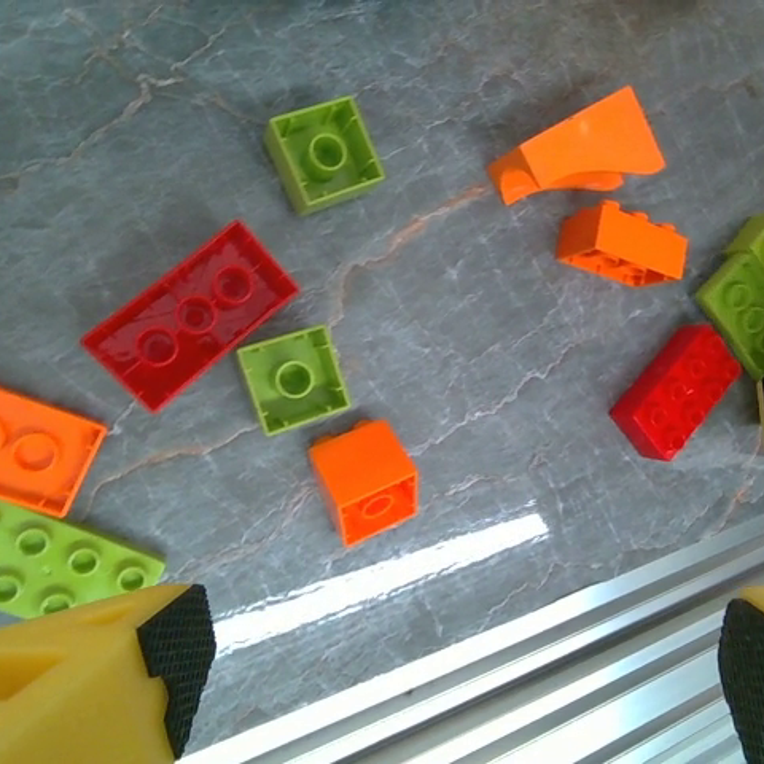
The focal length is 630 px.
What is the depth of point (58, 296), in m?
0.21
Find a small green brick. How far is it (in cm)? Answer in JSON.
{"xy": [740, 301], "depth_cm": 32.0}
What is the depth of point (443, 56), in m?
0.26
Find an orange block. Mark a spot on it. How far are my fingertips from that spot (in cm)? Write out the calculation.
Where the fingertips would meet: at (466, 615), depth ≈ 9.4 cm
Orange block: at (365, 470), depth ≈ 22.7 cm
Forward = object depth - fingertip depth = 22.7 - 9.4 = 13.3 cm
Right of the fingertips ≈ -3.5 cm
Down from the fingertips ≈ -0.3 cm
Straight-line distance = √(forward² + right² + down²) = √(13.3² + (-3.5)² + (-0.3)²) = 13.8 cm
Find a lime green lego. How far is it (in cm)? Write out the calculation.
Location: (323, 152)
Edge pixels: (304, 108), (342, 199)
Size in pixels = √((342 - 304)² + (199 - 108)²) = 99 px
Actual size ≈ 3.4 cm
Depth = focal length · actual size / size in pixels = 630 · 3.4 / 99 = 21.6 cm
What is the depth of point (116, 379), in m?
0.20
